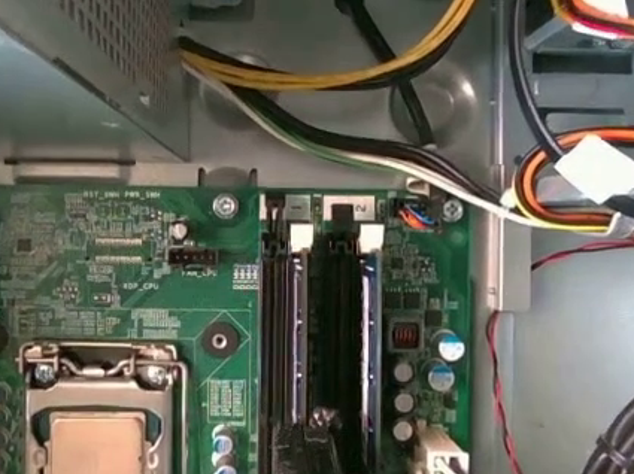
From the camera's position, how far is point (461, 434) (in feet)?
0.620

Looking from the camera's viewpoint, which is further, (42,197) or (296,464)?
(42,197)

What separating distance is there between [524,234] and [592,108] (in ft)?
0.156

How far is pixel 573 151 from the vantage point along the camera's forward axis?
0.127 m

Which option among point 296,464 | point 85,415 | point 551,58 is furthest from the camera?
point 551,58

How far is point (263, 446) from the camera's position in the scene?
18.3cm

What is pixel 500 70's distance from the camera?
0.658 ft

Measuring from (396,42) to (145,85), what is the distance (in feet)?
0.339

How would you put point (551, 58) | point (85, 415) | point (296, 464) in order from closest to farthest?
point (296, 464)
point (85, 415)
point (551, 58)

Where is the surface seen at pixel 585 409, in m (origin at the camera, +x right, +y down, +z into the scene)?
(0.093, 0.060, 0.214)

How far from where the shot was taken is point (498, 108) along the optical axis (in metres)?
0.201

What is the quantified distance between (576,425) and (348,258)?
10.6 cm

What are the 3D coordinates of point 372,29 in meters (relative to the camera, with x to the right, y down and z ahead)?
(0.018, -0.069, 0.197)

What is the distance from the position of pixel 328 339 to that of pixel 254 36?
0.338 feet

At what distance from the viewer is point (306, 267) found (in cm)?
17.2

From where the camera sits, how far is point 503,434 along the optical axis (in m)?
0.201

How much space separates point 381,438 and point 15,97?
141 mm

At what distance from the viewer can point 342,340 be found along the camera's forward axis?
0.177 metres

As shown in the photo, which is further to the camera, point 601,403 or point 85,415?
point 601,403

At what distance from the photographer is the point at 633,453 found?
0.492ft

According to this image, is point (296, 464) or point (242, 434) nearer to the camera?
point (296, 464)

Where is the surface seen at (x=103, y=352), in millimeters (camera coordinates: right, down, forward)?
(-68, 37, 184)
